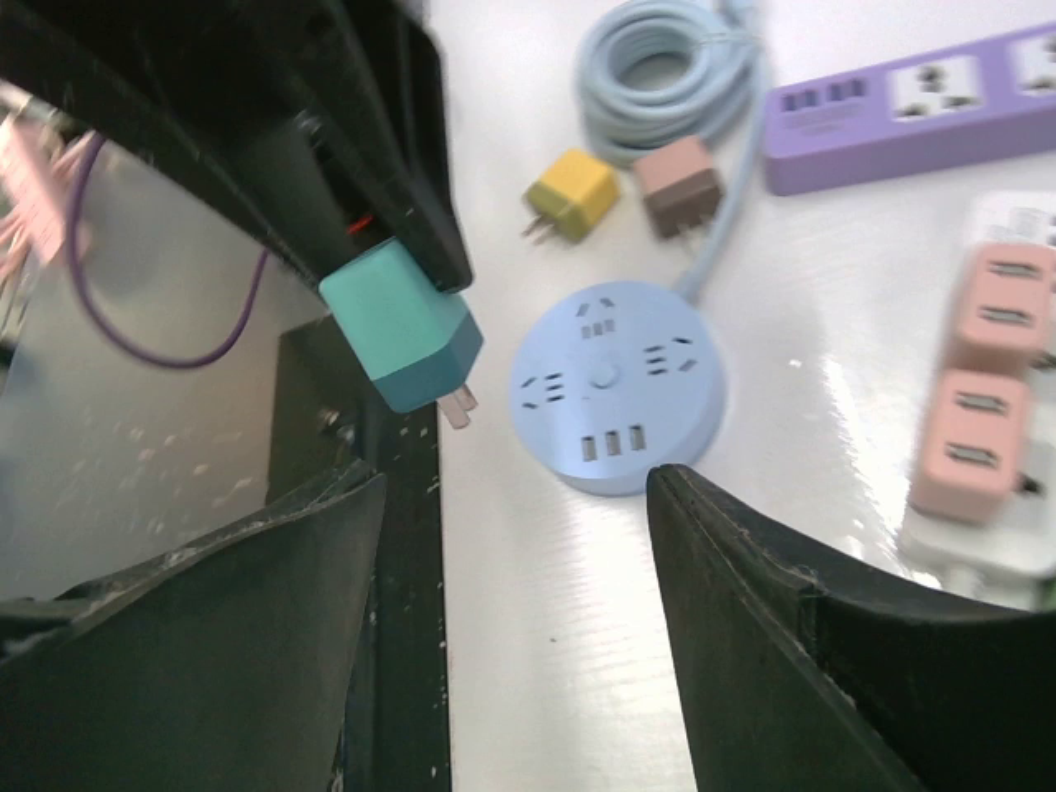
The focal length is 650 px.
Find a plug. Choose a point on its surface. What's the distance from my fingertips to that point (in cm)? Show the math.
Where the fingertips would meet: pixel (512, 471), depth ≈ 14.9 cm
Plug: pixel (416, 339), depth ≈ 18.2 cm
Ahead = object depth - fingertip depth = 18.2 - 14.9 = 3.3 cm
Right of the fingertips ≈ -2.8 cm
Down from the fingertips ≈ -3.3 cm
Total distance = √(ahead² + right² + down²) = √(3.3² + (-2.8)² + (-3.3)²) = 5.4 cm
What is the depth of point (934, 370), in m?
0.279
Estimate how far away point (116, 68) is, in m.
0.140
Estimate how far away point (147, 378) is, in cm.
53.9
